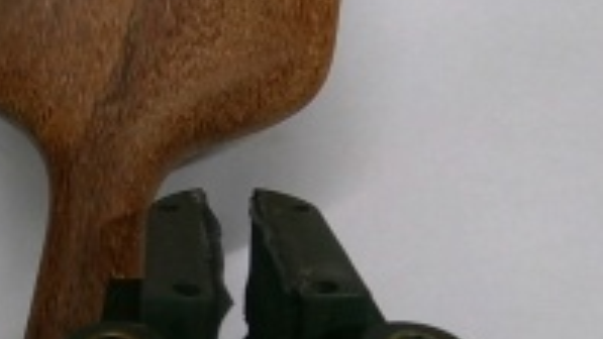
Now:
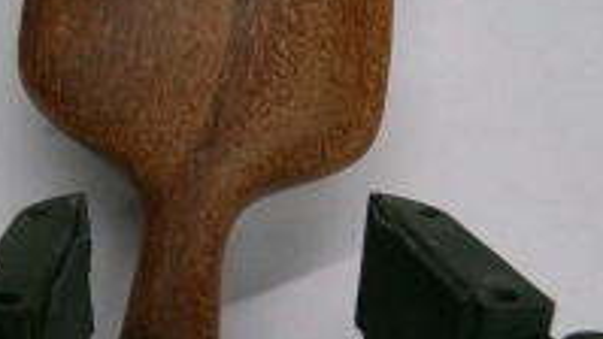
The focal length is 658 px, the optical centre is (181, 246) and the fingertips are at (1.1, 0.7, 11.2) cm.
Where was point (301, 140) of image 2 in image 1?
[231, 86]
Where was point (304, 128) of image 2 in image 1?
[234, 72]
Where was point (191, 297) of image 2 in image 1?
[104, 273]
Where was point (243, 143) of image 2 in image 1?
[161, 93]
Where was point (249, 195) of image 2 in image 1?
[173, 152]
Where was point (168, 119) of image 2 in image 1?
[71, 69]
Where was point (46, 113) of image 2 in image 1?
out of view
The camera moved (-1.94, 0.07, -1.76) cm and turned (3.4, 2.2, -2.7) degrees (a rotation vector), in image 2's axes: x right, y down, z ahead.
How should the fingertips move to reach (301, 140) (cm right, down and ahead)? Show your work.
In image 1: (231, 86)
Lens distortion: small
Without the rotation = (231, 86) rotated by (-3.4, -2.2, 2.7) degrees = (212, 129)
Parallax in x = 212 - 301 = -89 px
Pixels from centre = 212 - 181 = 31 px
Depth = (focal length * move right - pixels from centre * move ahead) / parallax = (658 * (-1.94) - 31 * (-1.76)) / (-89) = (-1276.52 - (-54.56)) / (-89) = -1221.96 / (-89) = 13.7 cm
Right of the camera = (x - centre x) * depth / focal length = (301 - 181) * 13.7 / 658 = 2.5 cm
Down from the camera = (y - centre y) * depth / focal length = (140 - 246) * 13.7 / 658 = -2.2 cm
From the fingertips = (right, down, depth) - fingertips = (2.5, -2.2, 13.7) - (1.1, 0.7, 11.2) = (1.4, -2.9, 2.5) cm
Between the fingers? no
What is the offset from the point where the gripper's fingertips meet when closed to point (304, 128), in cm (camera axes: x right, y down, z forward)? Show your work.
In image 1: (234, 72)
Lens distortion: small
Without the rotation = (234, 72) rotated by (-3.4, -2.2, 2.7) degrees = (215, 116)
Parallax in x = 215 - 304 = -89 px
Pixels from centre = 215 - 181 = 34 px
Depth = (focal length * move right - pixels from centre * move ahead) / parallax = (658 * (-1.94) - 34 * (-1.76)) / (-89) = (-1276.52 - (-59.84)) / (-89) = -1216.68 / (-89) = 13.7 cm
Right of the camera = (x - centre x) * depth / focal length = (304 - 181) * 13.7 / 658 = 2.6 cm
Down from the camera = (y - centre y) * depth / focal length = (128 - 246) * 13.7 / 658 = -2.5 cm
From the fingertips = (right, down, depth) - fingertips = (2.6, -2.5, 13.7) - (1.1, 0.7, 11.2) = (1.5, -3.2, 2.5) cm
Between the fingers? no
